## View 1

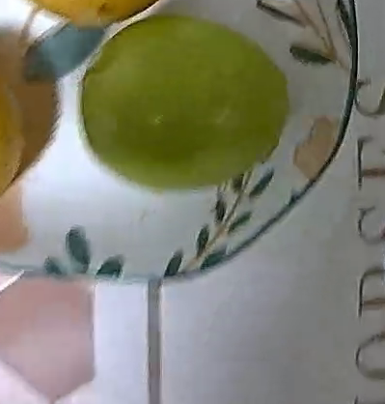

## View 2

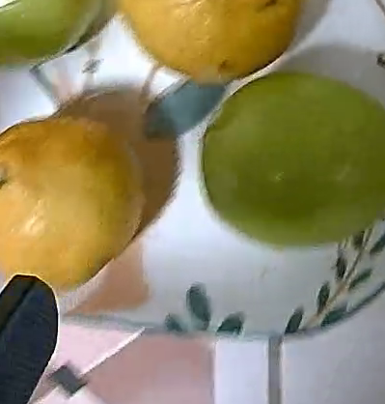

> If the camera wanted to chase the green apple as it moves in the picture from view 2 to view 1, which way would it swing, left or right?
left
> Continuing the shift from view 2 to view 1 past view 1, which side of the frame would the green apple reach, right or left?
left
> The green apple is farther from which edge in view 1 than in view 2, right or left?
right
